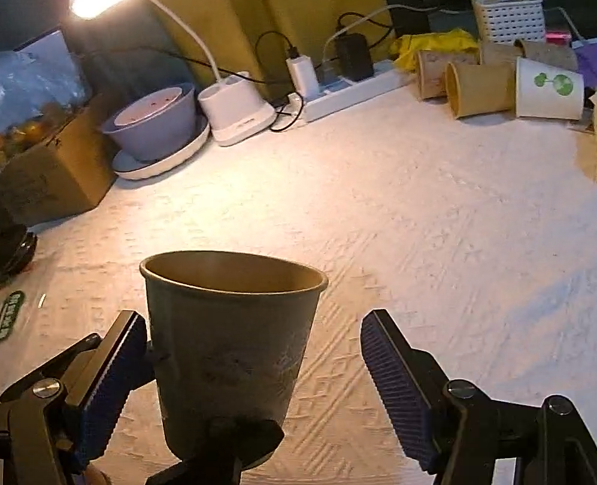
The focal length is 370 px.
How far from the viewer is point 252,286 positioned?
5.78 inches

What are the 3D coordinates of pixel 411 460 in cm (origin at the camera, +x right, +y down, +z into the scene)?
(6.7, 12.3, 17.5)

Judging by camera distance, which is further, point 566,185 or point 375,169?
point 375,169

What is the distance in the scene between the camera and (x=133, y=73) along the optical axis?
58.7 centimetres

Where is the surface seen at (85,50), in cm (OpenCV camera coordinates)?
(-39.8, -36.4, 54.5)

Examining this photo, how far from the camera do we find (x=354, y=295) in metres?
0.277

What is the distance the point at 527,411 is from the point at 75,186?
600mm

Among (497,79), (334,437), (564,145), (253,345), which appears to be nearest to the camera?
(253,345)

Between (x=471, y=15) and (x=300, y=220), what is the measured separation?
0.514m

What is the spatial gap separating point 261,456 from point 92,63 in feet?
2.375

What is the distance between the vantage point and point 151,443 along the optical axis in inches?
8.50

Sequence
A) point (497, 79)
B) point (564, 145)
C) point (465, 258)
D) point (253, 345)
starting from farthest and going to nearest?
point (497, 79) > point (564, 145) > point (465, 258) > point (253, 345)

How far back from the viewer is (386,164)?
0.392 m

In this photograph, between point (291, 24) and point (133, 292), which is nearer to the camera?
point (133, 292)

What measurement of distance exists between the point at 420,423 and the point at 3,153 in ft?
2.143

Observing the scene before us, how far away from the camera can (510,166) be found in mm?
330

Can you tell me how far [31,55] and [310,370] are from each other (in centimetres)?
68.0

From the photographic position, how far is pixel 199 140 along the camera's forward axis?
543 millimetres

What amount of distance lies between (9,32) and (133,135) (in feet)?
1.270

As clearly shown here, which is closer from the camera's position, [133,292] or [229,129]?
[133,292]

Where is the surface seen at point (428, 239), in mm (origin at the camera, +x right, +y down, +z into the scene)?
(109, -2, 296)

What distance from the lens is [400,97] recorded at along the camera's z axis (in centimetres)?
51.2

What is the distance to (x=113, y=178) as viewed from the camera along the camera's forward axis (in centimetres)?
58.3
